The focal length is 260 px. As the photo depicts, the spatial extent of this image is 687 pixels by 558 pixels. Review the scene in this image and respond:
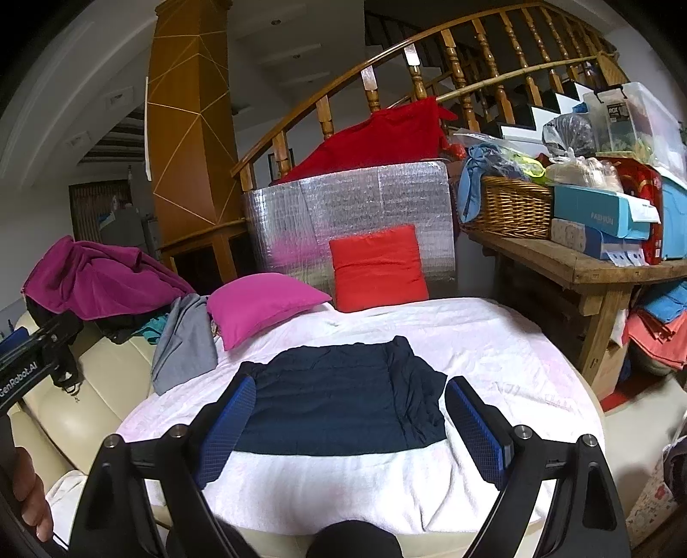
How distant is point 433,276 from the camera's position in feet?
4.259

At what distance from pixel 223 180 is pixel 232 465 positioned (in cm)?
124.1

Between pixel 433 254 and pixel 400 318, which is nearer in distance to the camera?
pixel 400 318

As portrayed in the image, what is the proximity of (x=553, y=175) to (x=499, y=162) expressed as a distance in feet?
0.701

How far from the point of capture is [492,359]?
2.061ft

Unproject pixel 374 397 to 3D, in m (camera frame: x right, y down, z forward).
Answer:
(0.059, 0.210, 0.551)

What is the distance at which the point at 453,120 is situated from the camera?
3.739ft

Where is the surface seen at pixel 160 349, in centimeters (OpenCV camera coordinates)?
(-67.7, 17.1, 77.1)

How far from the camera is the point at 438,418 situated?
45.9 centimetres

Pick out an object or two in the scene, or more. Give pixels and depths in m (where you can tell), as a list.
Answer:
- wooden bench [580, 266]
- magenta fleece [98, 278]
- pink cushion [261, 304]: 0.863 m
- red cushion [377, 266]: 1.160 m
- wicker basket [510, 207]: 0.761 m
- dark navy quilted garment [343, 399]: 0.557 m

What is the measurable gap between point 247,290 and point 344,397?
0.549 metres

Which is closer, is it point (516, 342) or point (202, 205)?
point (516, 342)

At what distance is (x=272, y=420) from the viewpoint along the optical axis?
519 millimetres

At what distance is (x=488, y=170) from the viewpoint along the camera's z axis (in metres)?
0.743

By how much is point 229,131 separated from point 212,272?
0.836m

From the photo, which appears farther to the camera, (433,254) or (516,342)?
(433,254)

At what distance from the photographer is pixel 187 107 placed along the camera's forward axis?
853 millimetres

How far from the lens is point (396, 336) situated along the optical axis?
2.366ft
